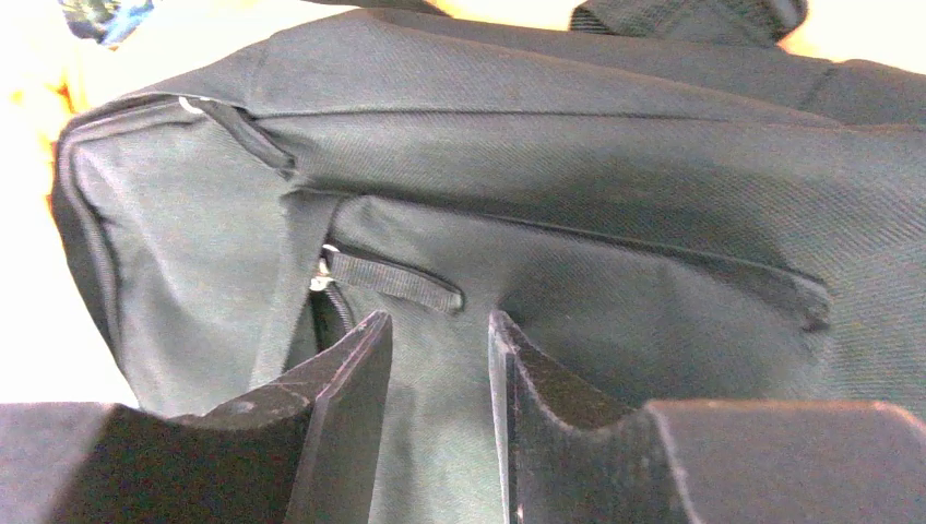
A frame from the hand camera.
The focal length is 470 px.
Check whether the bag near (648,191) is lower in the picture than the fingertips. No.
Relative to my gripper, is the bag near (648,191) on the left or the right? I'd say right.
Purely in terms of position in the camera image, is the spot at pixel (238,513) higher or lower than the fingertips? The spot at pixel (238,513) is lower in the camera image.
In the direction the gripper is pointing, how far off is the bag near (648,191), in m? Close to 0.008 m.
